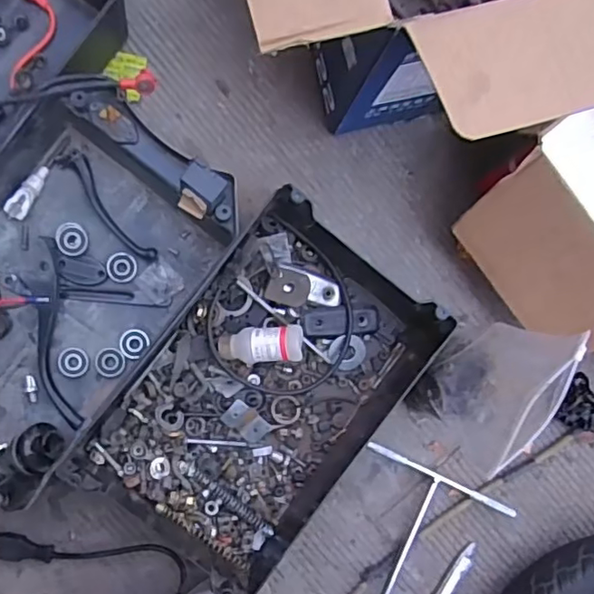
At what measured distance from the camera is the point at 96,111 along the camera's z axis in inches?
21.11

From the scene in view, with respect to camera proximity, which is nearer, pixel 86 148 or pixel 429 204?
pixel 86 148

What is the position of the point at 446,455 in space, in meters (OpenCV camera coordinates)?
(0.161, 0.172, 0.626)

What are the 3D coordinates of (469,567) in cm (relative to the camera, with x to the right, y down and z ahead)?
(18.5, 29.1, 61.3)

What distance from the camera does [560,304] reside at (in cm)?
56.9

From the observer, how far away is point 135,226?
590mm

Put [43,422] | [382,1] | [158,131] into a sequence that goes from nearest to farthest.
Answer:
1. [382,1]
2. [43,422]
3. [158,131]

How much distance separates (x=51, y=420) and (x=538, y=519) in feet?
1.741

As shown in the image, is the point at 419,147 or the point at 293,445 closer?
the point at 293,445

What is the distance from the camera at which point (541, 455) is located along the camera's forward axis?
0.637 meters

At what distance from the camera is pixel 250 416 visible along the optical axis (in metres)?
0.573

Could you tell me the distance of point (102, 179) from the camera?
589 mm

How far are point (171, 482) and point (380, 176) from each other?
38.5cm

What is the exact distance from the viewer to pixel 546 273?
56.7cm

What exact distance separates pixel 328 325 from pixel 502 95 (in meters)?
0.261

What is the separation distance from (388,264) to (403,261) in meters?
0.016

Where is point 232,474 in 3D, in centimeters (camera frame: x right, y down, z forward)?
(-6.5, 17.7, 55.9)

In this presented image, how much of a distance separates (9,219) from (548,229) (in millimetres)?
513

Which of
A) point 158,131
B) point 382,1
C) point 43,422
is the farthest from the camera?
point 158,131

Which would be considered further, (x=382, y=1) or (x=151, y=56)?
(x=151, y=56)

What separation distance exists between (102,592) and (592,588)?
486mm

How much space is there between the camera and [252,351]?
1.798ft

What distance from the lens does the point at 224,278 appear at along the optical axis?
563 mm
